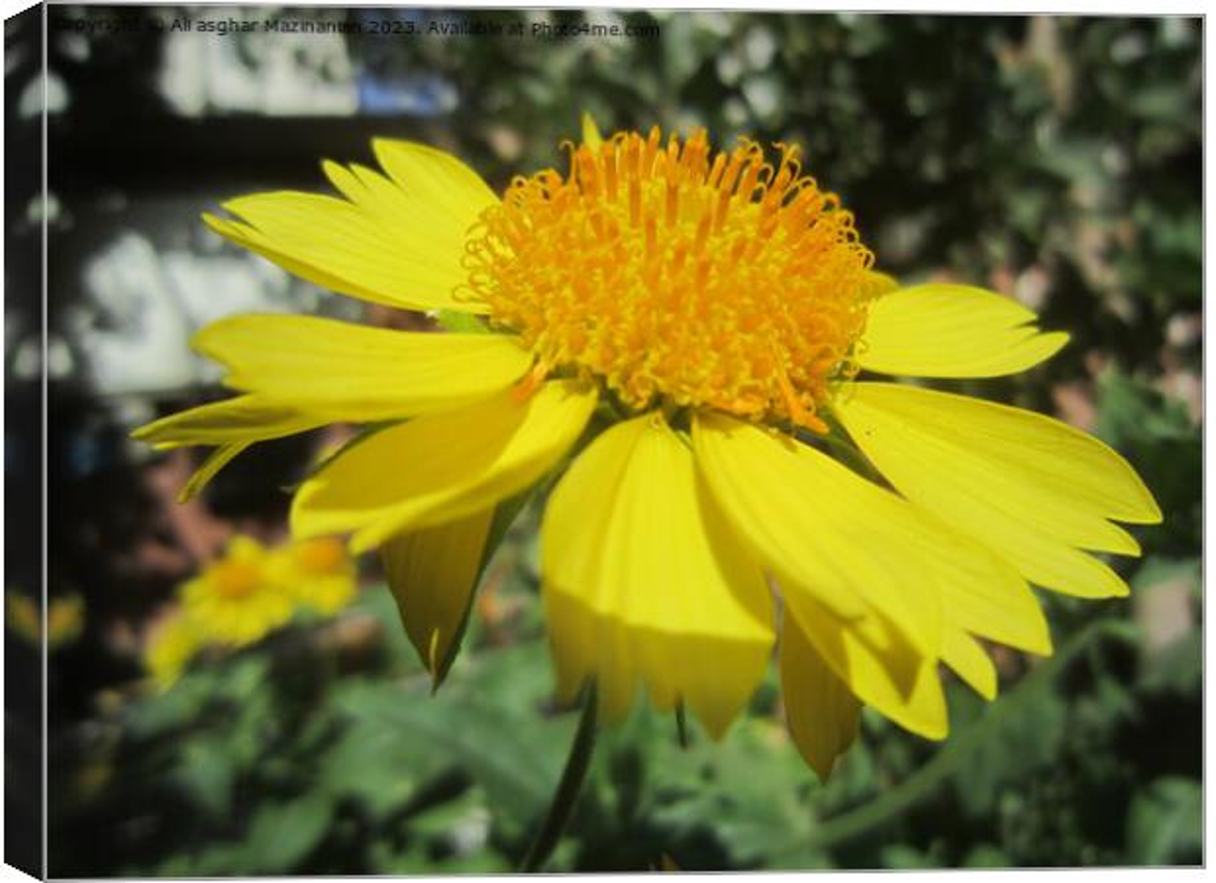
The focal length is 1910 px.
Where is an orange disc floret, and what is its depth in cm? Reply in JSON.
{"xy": [679, 273], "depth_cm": 8.9}
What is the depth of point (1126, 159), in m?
0.152
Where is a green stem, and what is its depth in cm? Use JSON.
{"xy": [956, 746], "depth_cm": 12.3}
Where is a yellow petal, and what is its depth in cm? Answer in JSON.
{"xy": [359, 363], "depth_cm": 8.3}
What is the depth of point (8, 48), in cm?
12.1
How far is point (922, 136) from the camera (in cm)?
15.6
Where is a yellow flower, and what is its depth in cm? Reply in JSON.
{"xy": [671, 430], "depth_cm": 8.7}
